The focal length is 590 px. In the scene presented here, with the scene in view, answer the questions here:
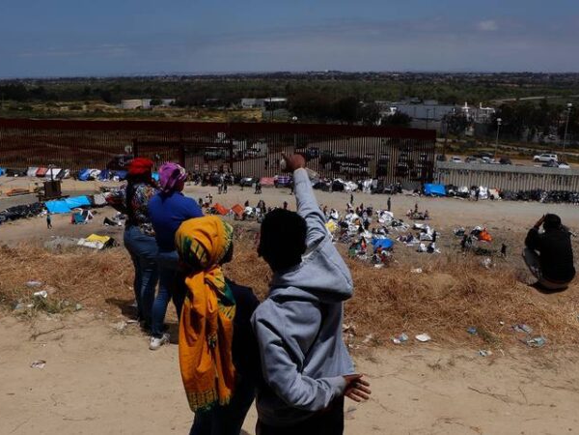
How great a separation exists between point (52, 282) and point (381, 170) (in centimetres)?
1809

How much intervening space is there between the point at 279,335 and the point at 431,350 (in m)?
3.08

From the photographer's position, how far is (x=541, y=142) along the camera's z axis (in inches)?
2480

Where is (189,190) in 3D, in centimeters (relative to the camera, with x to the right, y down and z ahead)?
(-356, -95, 2105)

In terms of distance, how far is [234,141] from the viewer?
23.7 meters

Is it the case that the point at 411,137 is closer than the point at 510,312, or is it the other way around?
the point at 510,312

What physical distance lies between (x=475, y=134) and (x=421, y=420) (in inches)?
2678

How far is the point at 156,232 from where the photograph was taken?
13.8 ft

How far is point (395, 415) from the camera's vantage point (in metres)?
3.81

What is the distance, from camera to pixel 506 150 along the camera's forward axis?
53.9 m

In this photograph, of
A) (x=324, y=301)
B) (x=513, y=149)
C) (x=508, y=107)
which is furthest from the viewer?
(x=508, y=107)

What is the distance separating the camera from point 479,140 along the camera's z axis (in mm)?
63051

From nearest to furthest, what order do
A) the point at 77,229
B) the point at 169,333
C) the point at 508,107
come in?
the point at 169,333
the point at 77,229
the point at 508,107

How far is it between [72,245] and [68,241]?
3.95ft

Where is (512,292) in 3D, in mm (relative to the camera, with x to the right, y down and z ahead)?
(2085, 698, 5603)

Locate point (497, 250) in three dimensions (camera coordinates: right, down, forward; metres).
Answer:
(4.97, 0.80, 14.32)

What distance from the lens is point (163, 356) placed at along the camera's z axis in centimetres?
453

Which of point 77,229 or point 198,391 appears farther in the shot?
point 77,229

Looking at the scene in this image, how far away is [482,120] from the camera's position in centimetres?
7158

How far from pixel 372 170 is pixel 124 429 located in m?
20.6

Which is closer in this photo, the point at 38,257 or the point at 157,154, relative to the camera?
the point at 38,257

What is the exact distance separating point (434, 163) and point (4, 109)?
56359 mm

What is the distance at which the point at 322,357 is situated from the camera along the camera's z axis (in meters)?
2.12
